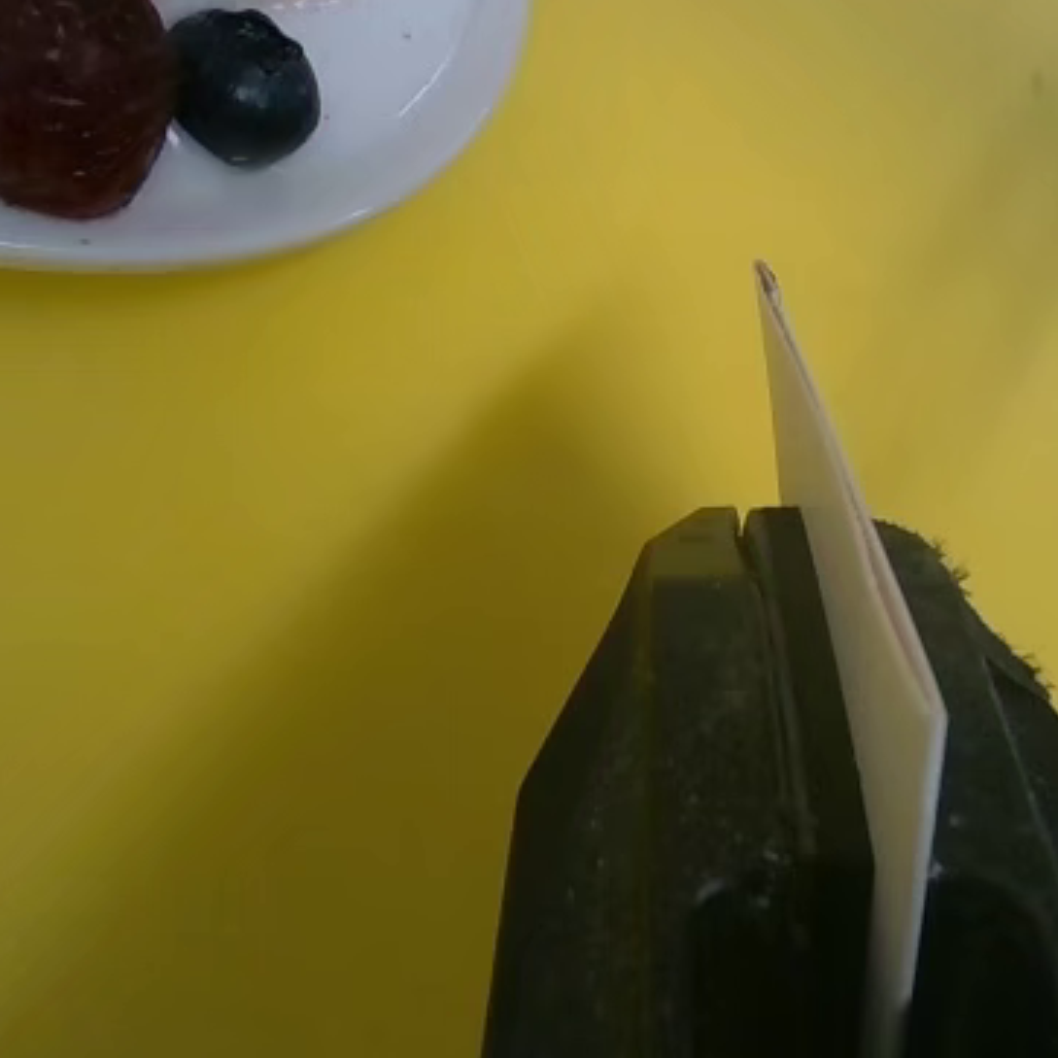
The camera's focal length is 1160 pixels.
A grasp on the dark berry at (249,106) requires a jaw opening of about eleven millimetres.
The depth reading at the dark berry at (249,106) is ninety-one millimetres.
